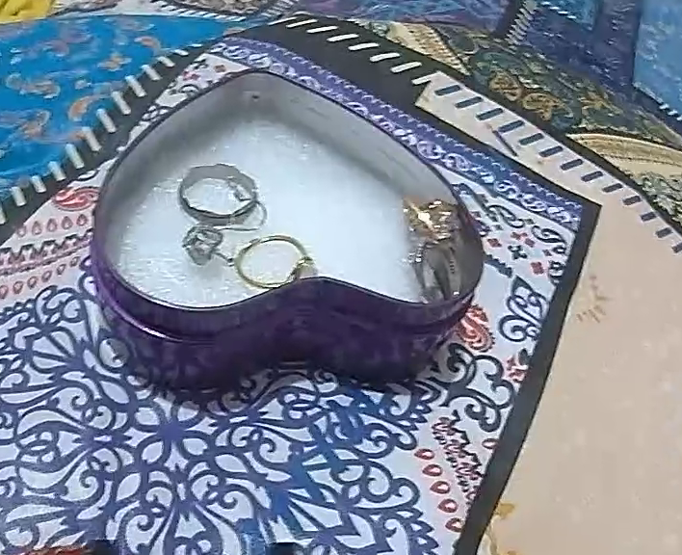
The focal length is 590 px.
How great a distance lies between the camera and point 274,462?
136 mm

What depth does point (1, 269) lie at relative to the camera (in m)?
0.168

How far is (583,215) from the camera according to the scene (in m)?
0.227

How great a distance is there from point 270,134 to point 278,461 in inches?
4.05

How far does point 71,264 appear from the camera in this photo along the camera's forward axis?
168mm

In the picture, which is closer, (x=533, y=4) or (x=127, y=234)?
(x=127, y=234)

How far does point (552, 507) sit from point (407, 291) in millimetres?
70

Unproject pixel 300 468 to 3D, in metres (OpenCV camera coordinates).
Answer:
(-0.009, 0.045, 0.136)

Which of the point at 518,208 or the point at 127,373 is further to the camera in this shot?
the point at 518,208

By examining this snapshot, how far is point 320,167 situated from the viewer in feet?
0.599

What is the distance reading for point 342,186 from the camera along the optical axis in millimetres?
179

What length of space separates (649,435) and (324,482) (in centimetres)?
11.4

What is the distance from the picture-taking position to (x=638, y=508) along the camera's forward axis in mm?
154

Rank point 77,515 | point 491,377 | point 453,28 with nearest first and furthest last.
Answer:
1. point 77,515
2. point 491,377
3. point 453,28

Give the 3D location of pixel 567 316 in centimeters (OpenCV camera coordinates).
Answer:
(7.9, 0.9, 19.5)

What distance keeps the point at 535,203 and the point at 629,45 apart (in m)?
0.476

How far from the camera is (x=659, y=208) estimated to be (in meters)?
0.248

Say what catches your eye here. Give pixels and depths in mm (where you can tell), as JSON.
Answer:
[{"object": "small stone-set ring", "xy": [201, 244]}, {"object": "gold ring", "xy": [274, 261]}, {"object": "heart-shaped purple tin", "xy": [281, 319], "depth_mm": 137}, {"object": "silver ring", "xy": [219, 191]}, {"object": "patterned patchwork cloth", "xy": [638, 396], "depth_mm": 181}]
